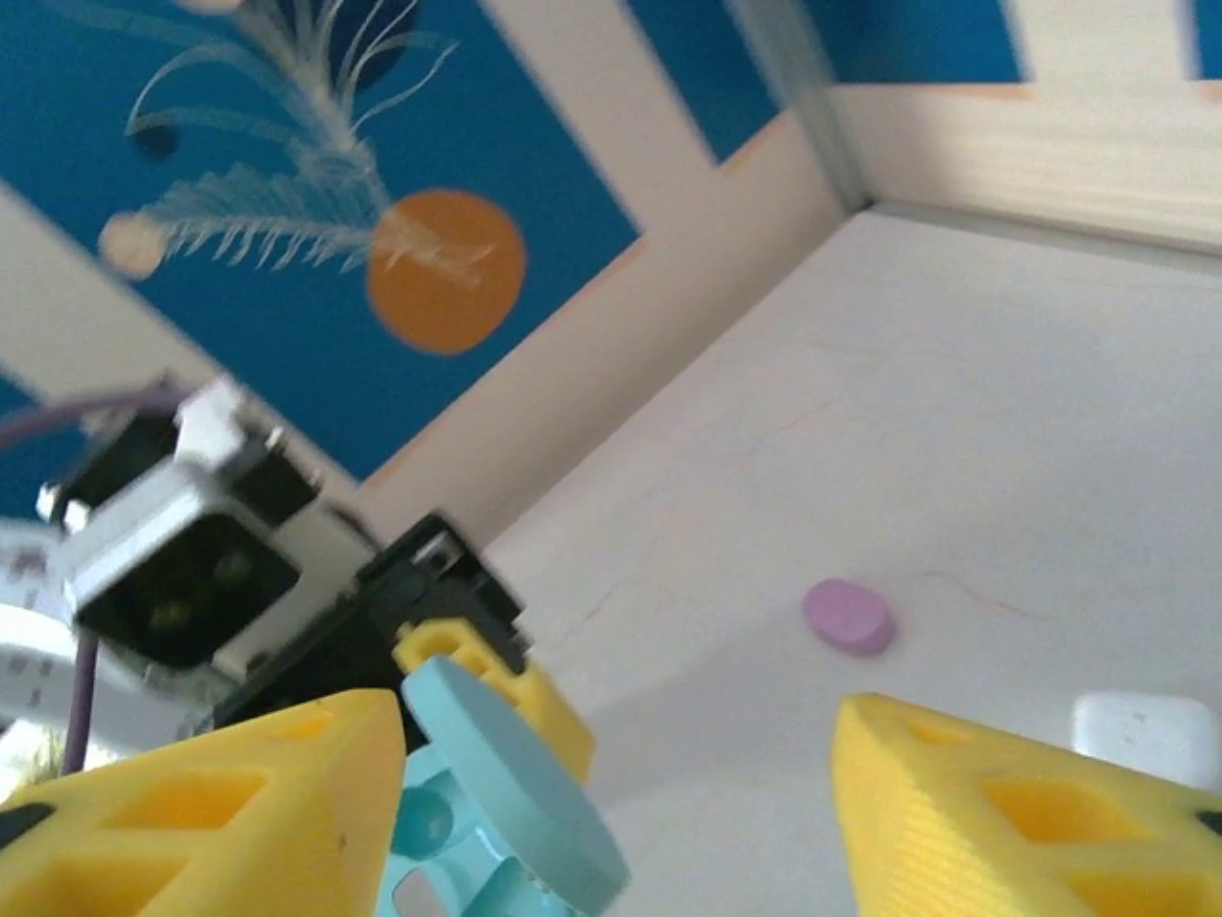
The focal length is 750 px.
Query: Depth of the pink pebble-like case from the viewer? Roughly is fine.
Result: Roughly 19 inches.
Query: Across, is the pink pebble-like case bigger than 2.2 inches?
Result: Nope.
